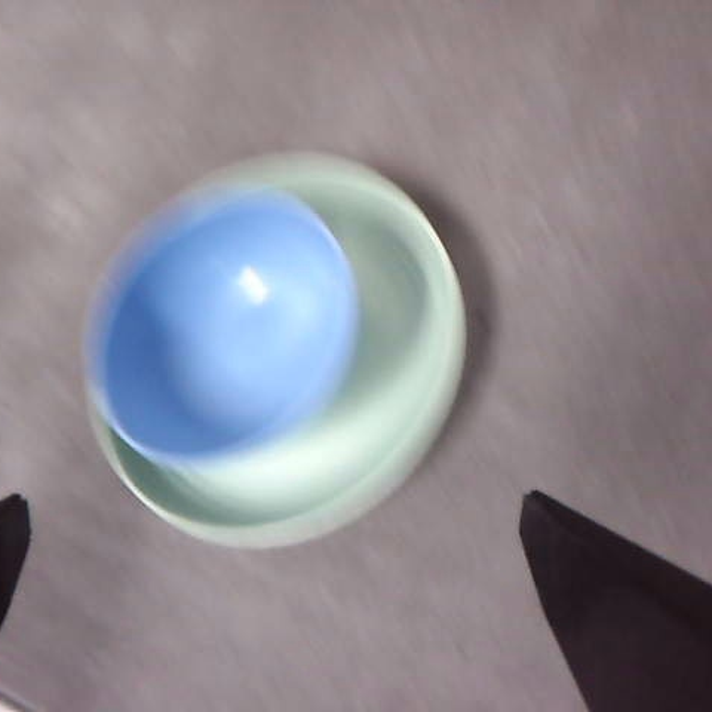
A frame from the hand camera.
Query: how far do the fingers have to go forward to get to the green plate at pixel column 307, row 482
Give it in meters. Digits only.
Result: 0.181
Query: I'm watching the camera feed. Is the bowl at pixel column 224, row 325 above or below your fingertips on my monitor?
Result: above
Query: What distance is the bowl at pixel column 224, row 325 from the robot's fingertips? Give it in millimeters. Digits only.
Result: 252
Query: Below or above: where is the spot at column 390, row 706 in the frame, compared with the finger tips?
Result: below
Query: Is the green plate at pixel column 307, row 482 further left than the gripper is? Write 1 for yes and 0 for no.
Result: 0
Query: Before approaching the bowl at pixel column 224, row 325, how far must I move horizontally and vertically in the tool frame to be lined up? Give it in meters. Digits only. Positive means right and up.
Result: [-0.028, -0.047]
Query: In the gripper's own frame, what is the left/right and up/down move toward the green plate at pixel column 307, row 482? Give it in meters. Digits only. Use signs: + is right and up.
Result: [0.016, -0.107]
